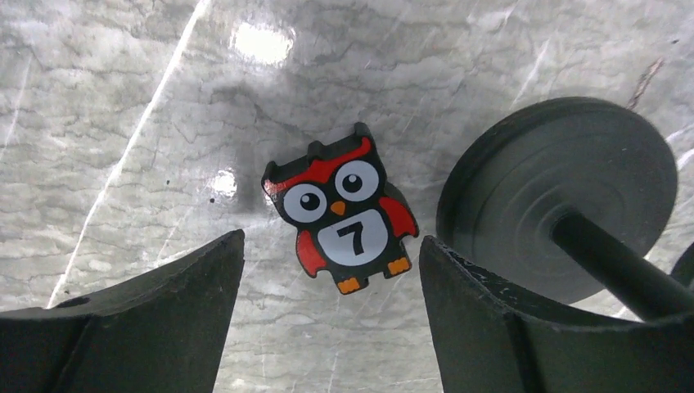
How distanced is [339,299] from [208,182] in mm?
91

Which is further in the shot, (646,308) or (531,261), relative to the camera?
(531,261)

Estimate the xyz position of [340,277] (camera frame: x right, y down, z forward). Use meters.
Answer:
(-0.002, 0.036, 0.162)

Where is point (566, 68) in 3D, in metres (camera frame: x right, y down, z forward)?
(0.092, -0.054, 0.146)

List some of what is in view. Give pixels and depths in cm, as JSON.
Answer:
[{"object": "red owl", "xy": [342, 209], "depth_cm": 14.6}]

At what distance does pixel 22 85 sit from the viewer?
0.13 m

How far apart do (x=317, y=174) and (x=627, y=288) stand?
0.12 metres

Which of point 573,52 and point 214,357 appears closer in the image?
point 214,357

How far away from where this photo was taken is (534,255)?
167 millimetres

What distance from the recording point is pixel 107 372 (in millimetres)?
64

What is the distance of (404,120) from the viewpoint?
151 mm

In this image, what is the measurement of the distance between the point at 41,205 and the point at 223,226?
0.08 metres

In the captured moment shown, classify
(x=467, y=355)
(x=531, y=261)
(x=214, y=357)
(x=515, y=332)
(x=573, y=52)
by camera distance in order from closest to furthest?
(x=515, y=332) < (x=467, y=355) < (x=214, y=357) < (x=573, y=52) < (x=531, y=261)

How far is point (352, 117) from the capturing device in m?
0.15

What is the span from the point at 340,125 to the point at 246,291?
10.1 centimetres

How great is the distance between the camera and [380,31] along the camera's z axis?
0.443 feet

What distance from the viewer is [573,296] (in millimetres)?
185

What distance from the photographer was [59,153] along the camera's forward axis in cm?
14.7
